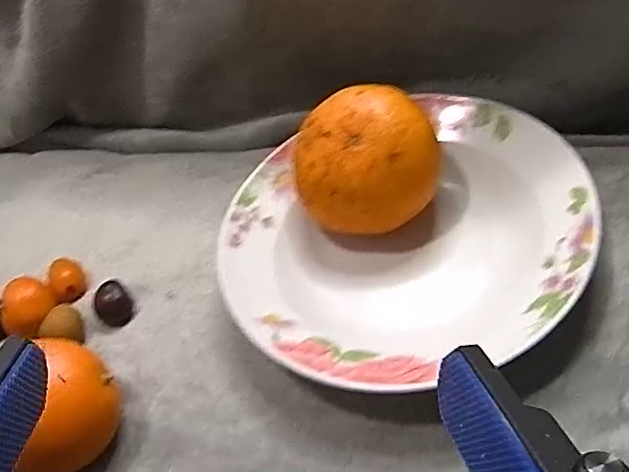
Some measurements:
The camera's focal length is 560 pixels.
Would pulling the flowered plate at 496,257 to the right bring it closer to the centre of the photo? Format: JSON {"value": "no"}
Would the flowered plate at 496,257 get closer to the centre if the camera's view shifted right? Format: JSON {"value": "yes"}
